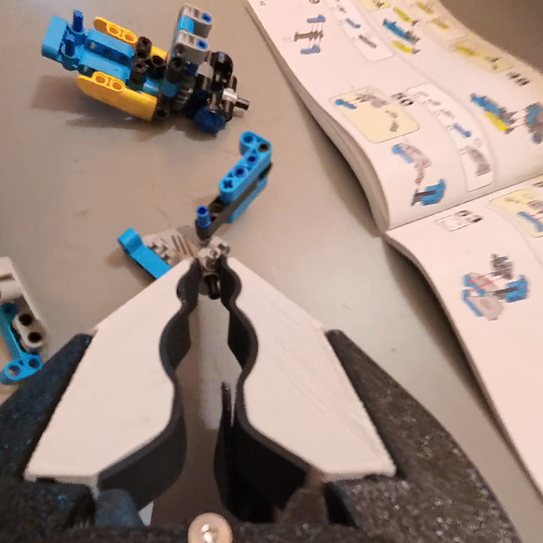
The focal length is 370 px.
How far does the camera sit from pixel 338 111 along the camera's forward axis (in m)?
0.215

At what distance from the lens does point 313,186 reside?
0.209 metres

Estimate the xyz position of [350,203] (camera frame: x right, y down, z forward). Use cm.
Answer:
(3.9, -3.5, 21.0)

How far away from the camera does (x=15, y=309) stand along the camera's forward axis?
14.0 centimetres

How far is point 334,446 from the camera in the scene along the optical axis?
68mm

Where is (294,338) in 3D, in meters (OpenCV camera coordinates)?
(0.005, 0.017, 0.094)

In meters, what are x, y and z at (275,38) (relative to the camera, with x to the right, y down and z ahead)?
(0.000, -0.140, 0.240)

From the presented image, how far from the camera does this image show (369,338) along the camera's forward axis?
0.183 metres

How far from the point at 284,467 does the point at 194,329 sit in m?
0.106

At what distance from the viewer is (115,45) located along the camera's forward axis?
189mm

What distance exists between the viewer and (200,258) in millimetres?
146

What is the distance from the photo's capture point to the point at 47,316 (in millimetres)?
149

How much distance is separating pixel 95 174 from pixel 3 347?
94 millimetres

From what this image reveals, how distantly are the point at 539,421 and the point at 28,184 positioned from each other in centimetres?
26.1

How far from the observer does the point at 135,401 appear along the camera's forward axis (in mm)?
71
